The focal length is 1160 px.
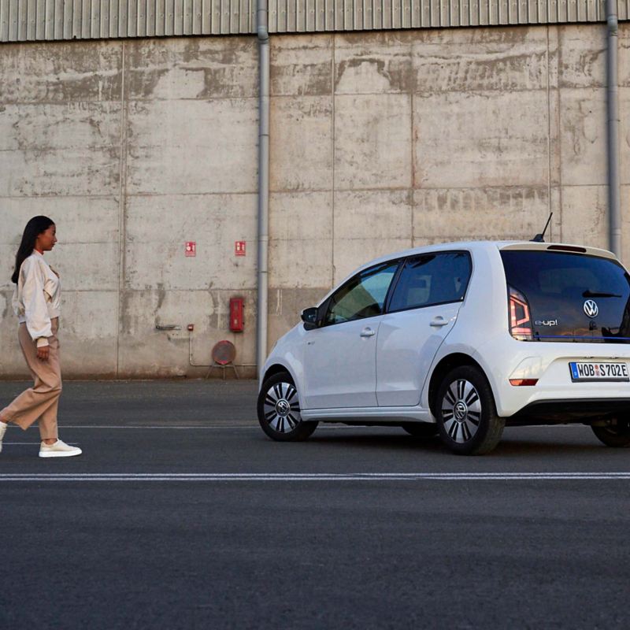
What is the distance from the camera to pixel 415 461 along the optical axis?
795cm

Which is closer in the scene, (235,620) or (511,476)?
(235,620)

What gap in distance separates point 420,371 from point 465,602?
5.22 meters

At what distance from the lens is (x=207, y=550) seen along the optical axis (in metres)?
4.45

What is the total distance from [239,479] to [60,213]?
1787 cm

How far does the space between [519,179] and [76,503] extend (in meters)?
17.9

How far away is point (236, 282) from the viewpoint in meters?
23.1

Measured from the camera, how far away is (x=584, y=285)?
8492 millimetres

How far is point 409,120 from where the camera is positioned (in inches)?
902

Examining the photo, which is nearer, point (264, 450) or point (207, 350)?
point (264, 450)

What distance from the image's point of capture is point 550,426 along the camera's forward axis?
1241cm

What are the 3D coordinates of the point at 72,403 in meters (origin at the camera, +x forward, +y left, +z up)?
(17.14, 3.58, -1.30)

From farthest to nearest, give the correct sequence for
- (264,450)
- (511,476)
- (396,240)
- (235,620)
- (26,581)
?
(396,240) > (264,450) > (511,476) > (26,581) > (235,620)

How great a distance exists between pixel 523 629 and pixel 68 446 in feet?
19.9

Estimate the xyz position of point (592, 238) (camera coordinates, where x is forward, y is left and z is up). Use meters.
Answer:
(22.41, -5.34, 1.48)

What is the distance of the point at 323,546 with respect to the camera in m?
4.49

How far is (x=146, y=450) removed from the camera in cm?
901

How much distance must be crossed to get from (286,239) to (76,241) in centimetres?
431

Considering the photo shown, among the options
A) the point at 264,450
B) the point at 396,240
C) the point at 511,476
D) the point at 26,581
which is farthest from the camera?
the point at 396,240

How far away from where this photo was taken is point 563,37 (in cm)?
2280

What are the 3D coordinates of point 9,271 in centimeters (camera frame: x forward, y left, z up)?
(2373, 624, 89)

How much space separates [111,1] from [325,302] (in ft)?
50.8

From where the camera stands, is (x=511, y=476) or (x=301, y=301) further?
(x=301, y=301)
